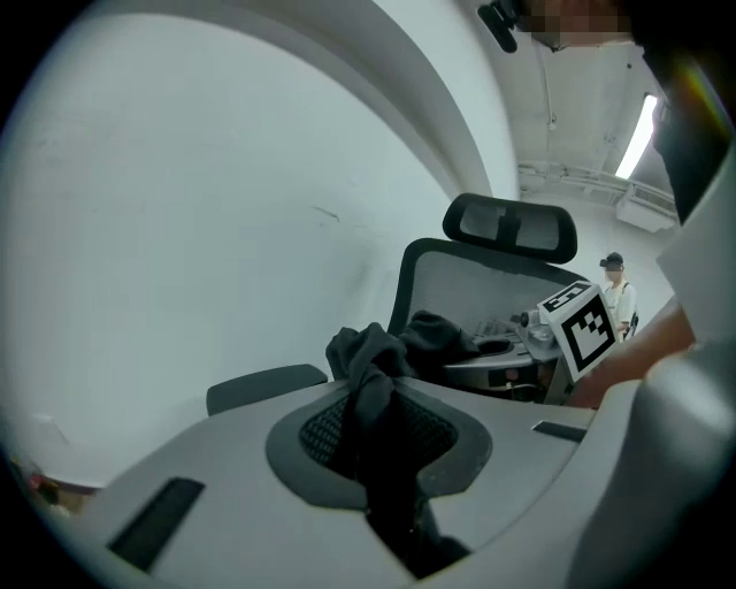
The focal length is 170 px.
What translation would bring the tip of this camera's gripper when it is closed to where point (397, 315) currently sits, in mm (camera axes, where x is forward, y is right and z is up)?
(353, 69, -6)

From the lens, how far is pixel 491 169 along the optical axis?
663mm

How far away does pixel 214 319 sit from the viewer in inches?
10.42

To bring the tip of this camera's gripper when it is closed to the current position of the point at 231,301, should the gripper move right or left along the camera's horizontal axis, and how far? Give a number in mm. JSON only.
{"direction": "left", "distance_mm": 271}

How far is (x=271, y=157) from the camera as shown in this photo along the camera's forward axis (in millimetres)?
251

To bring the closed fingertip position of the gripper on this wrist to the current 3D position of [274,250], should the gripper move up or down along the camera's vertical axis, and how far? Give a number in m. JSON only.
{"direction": "up", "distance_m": 0.140}

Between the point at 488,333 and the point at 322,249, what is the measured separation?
429 millimetres

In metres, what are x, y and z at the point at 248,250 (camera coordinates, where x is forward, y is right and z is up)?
(0.282, -0.224, 0.081)

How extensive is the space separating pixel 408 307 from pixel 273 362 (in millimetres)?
375

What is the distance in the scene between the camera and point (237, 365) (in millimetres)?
311

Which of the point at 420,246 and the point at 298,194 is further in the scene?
the point at 420,246

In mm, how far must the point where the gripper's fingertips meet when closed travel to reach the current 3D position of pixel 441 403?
47

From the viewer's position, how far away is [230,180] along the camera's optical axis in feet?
0.723

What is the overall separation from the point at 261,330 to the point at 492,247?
1.962 ft

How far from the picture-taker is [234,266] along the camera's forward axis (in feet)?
0.889

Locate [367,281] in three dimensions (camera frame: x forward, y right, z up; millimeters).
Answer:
(519, -4, 37)

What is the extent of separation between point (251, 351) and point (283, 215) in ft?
0.973

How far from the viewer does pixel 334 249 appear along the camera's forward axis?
1.343 ft

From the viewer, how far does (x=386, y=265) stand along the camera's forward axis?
21.91 inches

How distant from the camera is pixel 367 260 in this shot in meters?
0.495

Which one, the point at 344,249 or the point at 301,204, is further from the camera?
the point at 344,249

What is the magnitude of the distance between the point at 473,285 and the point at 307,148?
0.492m

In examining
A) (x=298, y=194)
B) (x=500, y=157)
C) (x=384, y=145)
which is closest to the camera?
(x=298, y=194)

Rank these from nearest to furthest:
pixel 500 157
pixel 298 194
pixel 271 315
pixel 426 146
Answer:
1. pixel 298 194
2. pixel 271 315
3. pixel 426 146
4. pixel 500 157

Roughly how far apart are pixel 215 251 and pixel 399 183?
1.707ft

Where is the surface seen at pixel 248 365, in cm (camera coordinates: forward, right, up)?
(33.0, -27.0, -16.2)

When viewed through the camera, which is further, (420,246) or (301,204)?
(420,246)
